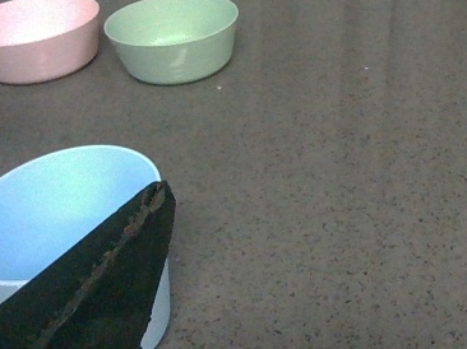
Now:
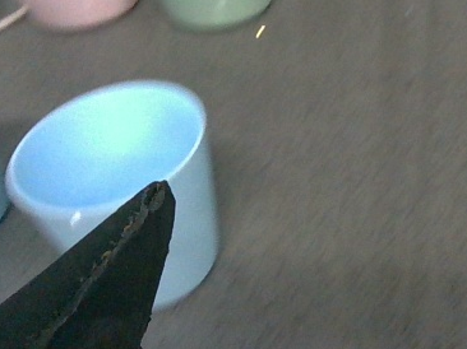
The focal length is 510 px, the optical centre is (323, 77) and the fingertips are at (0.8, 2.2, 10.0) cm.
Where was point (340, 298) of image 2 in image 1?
out of view
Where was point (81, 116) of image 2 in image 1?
[30, 177]
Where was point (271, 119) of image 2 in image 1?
[228, 177]
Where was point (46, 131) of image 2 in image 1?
out of view
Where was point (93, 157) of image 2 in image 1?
[41, 222]
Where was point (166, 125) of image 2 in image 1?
[119, 186]
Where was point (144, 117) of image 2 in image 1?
[97, 178]
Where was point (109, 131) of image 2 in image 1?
[59, 194]
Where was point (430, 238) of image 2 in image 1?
[385, 299]
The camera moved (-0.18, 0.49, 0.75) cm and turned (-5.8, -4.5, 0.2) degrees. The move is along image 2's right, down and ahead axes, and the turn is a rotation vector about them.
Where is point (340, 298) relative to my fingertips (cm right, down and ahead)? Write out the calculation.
Match in image 1: out of view, so can't triangulate
Estimated depth ≈ 24.4 cm
Right of the camera = (x − centre x) × depth / focal length = (340 − 323) × 24.4 / 510 = 0.8 cm
Down from the camera = (y − centre y) × depth / focal length = (298 − 77) × 24.4 / 510 = 10.6 cm
From the fingertips = (right, down, depth) − fingertips = (0.8, 10.6, 24.4) − (0.8, 2.2, 10.0) = (0.0, 8.4, 14.4) cm
Between the fingers? no
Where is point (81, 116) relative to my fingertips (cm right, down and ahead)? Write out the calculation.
Match in image 1: (30, 177)
Lens distortion: small
Corrected for the turn = (30, 177) rotated by (5.8, 4.5, -0.2) degrees = (85, 122)
Shift in y = 122 − 116 = 6 px, too small to triangulate
Estimated depth ≈ 23.8 cm
Right of the camera = (x − centre x) × depth / focal length = (81 − 323) × 23.8 / 510 = -11.3 cm
Down from the camera = (y − centre y) × depth / focal length = (116 − 77) × 23.8 / 510 = 1.8 cm
From the fingertips = (right, down, depth) − fingertips = (-11.3, 1.8, 23.8) − (0.8, 2.2, 10.0) = (-12.1, -0.4, 13.8) cm
Between the fingers? no
